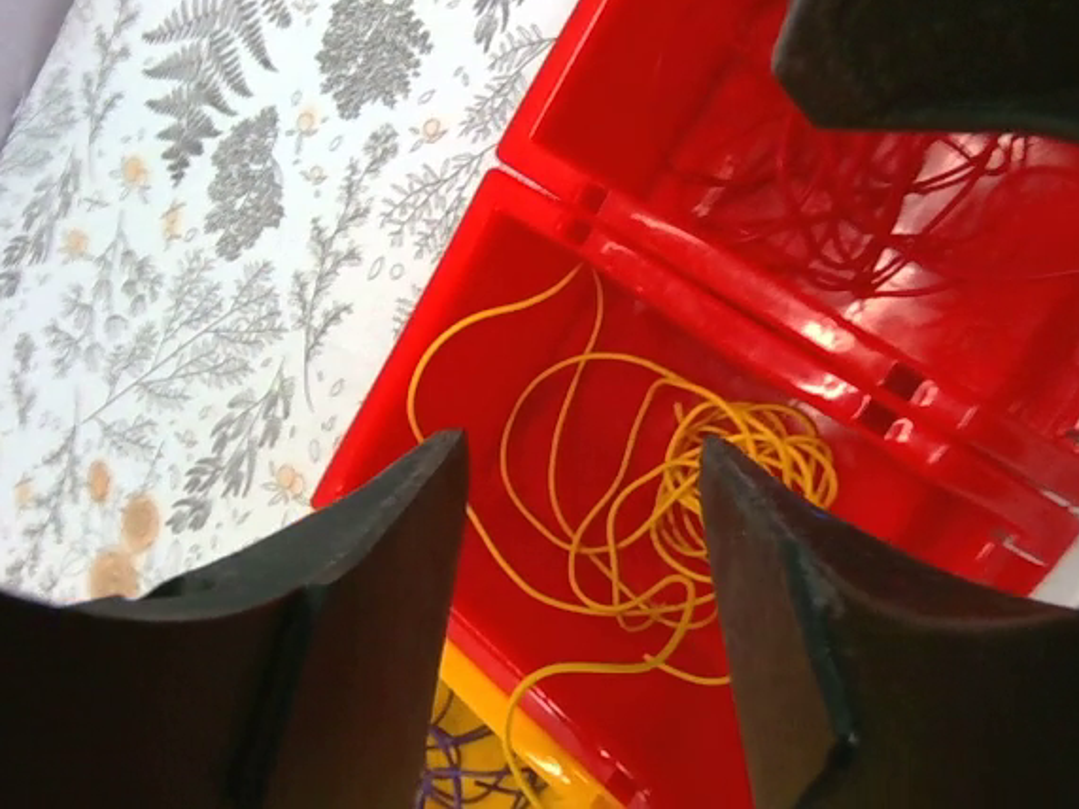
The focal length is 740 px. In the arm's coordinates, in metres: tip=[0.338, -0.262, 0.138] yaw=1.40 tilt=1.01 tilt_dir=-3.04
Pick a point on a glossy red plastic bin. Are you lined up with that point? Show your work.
Glossy red plastic bin: pixel (1051, 363)
Going straight down, the gripper lands at: (721, 440)
Gap right in the image ≈ 0.099 m
Gap up in the image ≈ 0.023 m
Image right, in the arm's axes = (cos(yaw), sin(yaw)) = (cos(1.40), sin(1.40)) = (0.170, 0.985)
Image up, in the arm's axes = (-sin(yaw), cos(yaw)) = (-0.985, 0.170)
Move = gap right * image right + gap up * image up = 0.099 * (0.170, 0.985) + 0.023 * (-0.985, 0.170) = (-0.006, 0.101) m
New position = tip + move = (0.338, -0.262) + (-0.006, 0.101) = (0.332, -0.161) m
Distance to move = sqrt((-0.006)^2 + 0.101^2) = 0.101 m
Lined up (within 0.02 m)? 0.101 >= 0.02, so no
